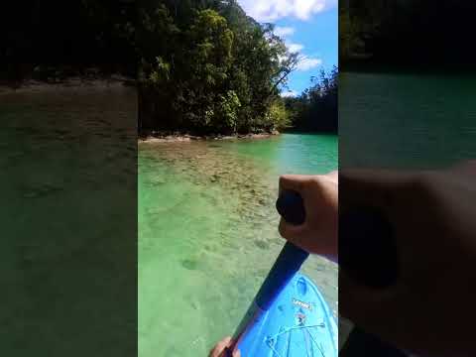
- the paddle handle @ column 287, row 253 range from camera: 0.64m
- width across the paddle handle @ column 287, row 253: 0.04m
